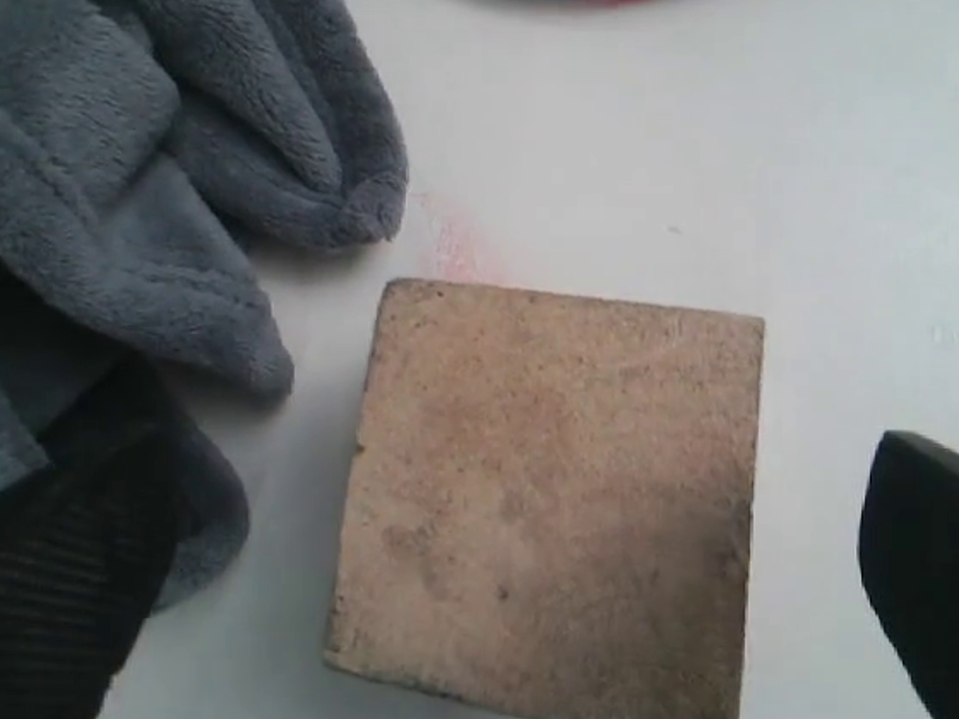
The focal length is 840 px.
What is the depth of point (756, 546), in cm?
22.5
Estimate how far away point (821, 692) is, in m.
0.215
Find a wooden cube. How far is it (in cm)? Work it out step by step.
Pixel: (552, 504)
Edge pixels: (347, 487), (749, 534)
Size in the image = √((749 − 347)² + (534 − 487)²) = 405 px
Actual size ≈ 7.4 cm
Depth = focal length × actual size / size in the image = 840 × 7.4 / 405 = 15.3 cm
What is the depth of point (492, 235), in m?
0.257
